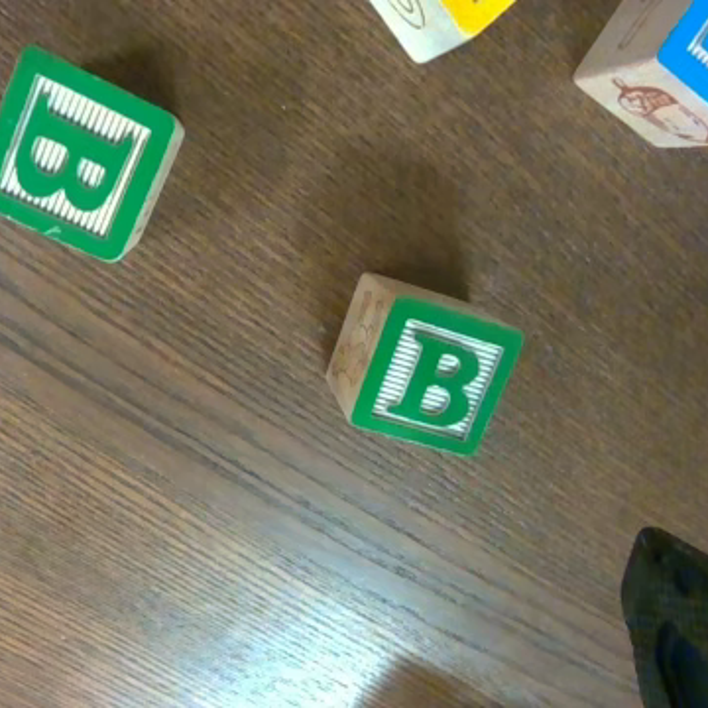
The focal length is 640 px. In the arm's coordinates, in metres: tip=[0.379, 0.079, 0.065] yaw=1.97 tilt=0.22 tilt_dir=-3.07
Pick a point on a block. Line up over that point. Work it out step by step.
Block: at (83, 140)
Where the gripper would land: (248, 415)
Error right in the image ≈ -0.032 m
Error up in the image ≈ 0.066 m
Image right, in the arm's axes = (cos(yaw), sin(yaw)) = (cos(1.97), sin(1.97)) = (-0.389, 0.921)
Image up, in the arm's axes = (-sin(yaw), cos(yaw)) = (-0.921, -0.389)
Move = error right × image right + error up × image up = -0.032 × (-0.389, 0.921) + 0.066 × (-0.921, -0.389) = (-0.048, -0.055) m
New position = tip + move = (0.379, 0.079) + (-0.048, -0.055) = (0.331, 0.024) m
Length of the move = √((-0.048)² + (-0.055)²) = 0.073 m
Lined up to begin with (within 0.02 m)? 0.073 ≥ 0.02, so no
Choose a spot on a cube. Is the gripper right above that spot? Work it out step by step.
Cube: at (699, 67)
Where the gripper would land: (248, 415)
Error right in the image ≈ 0.085 m
Error up in the image ≈ 0.080 m
Image right, in the arm's axes = (cos(yaw), sin(yaw)) = (cos(1.97), sin(1.97)) = (-0.389, 0.921)
Image up, in the arm's axes = (-sin(yaw), cos(yaw)) = (-0.921, -0.389)
Move = error right × image right + error up × image up = 0.085 × (-0.389, 0.921) + 0.080 × (-0.921, -0.389) = (-0.107, 0.047) m
New position = tip + move = (0.379, 0.079) + (-0.107, 0.047) = (0.272, 0.126) m
Length of the move = √((-0.107)² + 0.047²) = 0.117 m
Lined up (within 0.02 m)? 0.117 ≥ 0.02, so no
